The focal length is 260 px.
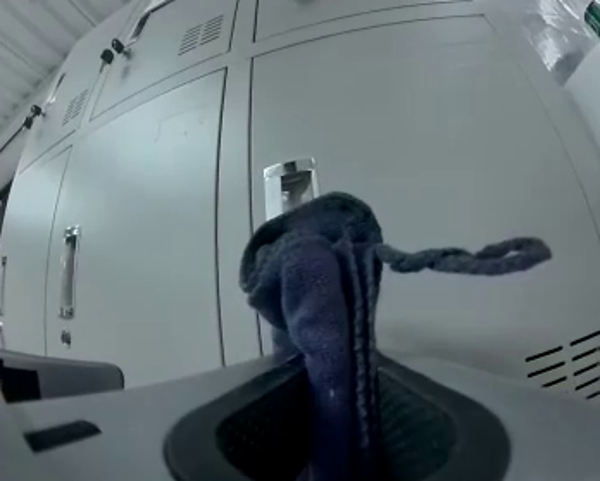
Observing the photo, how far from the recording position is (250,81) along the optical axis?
0.791ft

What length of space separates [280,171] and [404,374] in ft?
0.560

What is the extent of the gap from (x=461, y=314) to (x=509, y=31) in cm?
28.8

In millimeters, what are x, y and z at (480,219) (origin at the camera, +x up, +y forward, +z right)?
(13, 150, 122)

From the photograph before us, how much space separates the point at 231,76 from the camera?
0.251 metres

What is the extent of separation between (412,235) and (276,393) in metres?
0.132

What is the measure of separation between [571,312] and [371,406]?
160 mm

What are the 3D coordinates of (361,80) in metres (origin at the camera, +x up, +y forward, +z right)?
(0.143, 0.202, 0.051)

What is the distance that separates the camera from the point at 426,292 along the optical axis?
15.4 cm

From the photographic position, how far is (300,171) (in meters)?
0.199

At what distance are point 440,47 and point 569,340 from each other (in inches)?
10.65

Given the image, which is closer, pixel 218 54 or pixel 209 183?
pixel 209 183

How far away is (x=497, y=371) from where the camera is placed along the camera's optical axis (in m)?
0.129

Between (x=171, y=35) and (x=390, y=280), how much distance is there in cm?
46.6

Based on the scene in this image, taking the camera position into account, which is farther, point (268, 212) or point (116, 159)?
point (116, 159)

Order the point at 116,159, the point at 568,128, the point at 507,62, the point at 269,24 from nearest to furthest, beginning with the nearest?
the point at 568,128 < the point at 507,62 < the point at 269,24 < the point at 116,159

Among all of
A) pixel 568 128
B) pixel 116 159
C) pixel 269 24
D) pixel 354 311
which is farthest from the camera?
pixel 116 159

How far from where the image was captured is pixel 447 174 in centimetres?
16.4

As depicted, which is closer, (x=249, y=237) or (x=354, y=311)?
(x=354, y=311)

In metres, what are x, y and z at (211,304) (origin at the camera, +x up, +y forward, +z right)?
(-0.049, 0.199, -0.069)

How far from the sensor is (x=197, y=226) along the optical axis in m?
0.219

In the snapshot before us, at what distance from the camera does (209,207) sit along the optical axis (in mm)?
219

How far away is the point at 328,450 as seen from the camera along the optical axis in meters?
0.084
